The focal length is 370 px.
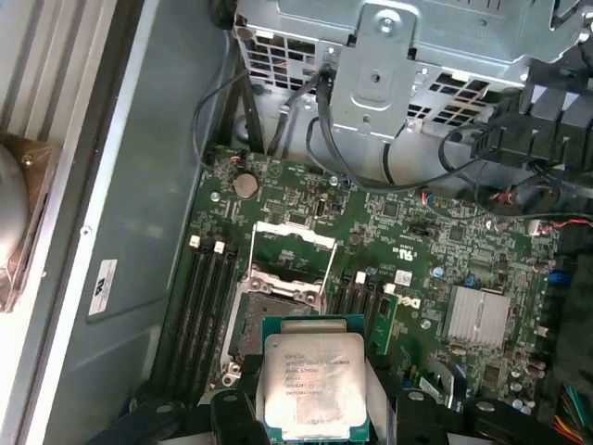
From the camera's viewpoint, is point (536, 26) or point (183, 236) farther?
point (183, 236)

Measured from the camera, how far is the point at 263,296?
0.303 m

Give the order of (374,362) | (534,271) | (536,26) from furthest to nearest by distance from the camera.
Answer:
(534,271)
(536,26)
(374,362)

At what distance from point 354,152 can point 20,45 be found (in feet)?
1.097

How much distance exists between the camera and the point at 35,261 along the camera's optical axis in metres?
0.333

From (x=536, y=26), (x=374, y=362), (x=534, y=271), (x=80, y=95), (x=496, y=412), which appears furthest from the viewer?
(x=80, y=95)

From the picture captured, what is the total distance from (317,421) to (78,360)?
0.131 meters

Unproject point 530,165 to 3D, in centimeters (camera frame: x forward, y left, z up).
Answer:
(25.0, -16.2, 4.2)

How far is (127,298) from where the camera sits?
23.3cm

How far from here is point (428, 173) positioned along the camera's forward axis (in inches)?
12.72

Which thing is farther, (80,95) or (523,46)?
(80,95)

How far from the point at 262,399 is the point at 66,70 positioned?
0.360 m

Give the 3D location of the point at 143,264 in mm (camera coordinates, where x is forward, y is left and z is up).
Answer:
(246, 101, -25)

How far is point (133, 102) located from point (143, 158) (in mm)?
36

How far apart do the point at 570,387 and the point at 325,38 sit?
0.995ft

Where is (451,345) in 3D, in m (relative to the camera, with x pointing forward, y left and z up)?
(0.299, -0.129, -0.097)

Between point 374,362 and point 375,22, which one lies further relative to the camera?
point 375,22

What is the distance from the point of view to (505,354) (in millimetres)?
298

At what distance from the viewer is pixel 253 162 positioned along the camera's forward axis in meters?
0.313

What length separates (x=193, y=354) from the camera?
30.2 centimetres

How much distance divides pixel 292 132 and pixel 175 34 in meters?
0.136

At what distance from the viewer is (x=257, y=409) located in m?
0.119

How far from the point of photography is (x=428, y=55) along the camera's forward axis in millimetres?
234
